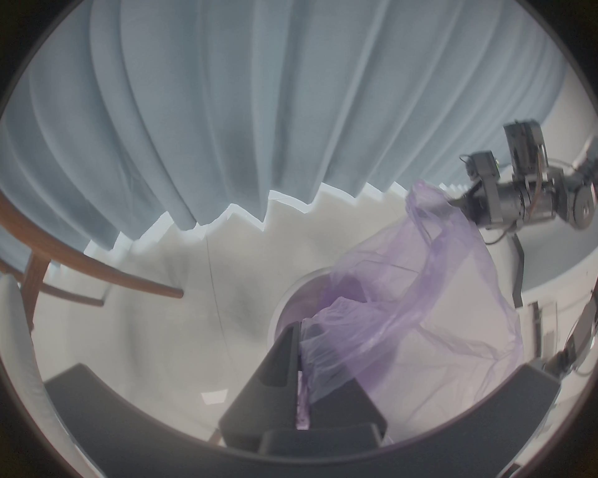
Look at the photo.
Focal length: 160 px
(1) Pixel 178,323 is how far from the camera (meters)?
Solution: 0.357 m
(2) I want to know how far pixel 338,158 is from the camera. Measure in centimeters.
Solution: 52.4 cm
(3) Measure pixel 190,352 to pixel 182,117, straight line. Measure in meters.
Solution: 0.552 m
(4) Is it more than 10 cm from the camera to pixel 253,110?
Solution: Yes
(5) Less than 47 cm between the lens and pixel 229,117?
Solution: Yes
